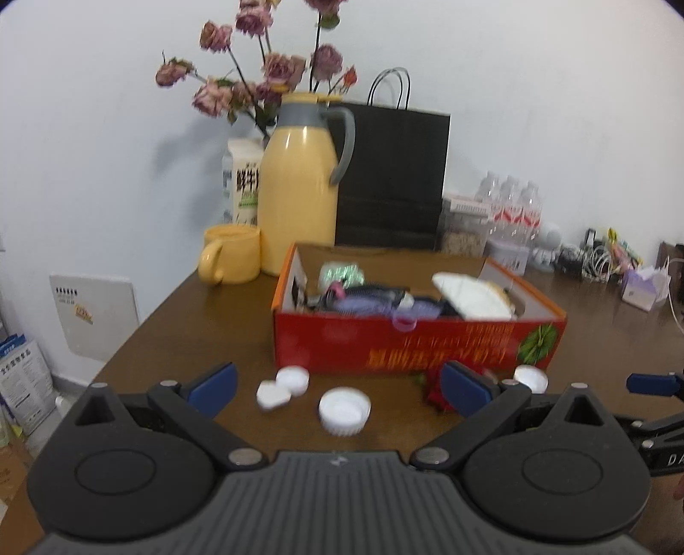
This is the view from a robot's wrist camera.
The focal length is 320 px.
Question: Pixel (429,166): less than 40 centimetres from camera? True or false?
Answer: False.

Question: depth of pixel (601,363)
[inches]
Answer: 13.2 inches.

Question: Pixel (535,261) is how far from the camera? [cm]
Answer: 76.3 centimetres.

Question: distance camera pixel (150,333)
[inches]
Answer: 13.4 inches.

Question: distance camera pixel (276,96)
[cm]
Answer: 47.8 centimetres.

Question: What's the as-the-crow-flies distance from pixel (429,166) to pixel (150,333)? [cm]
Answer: 58.2 centimetres.

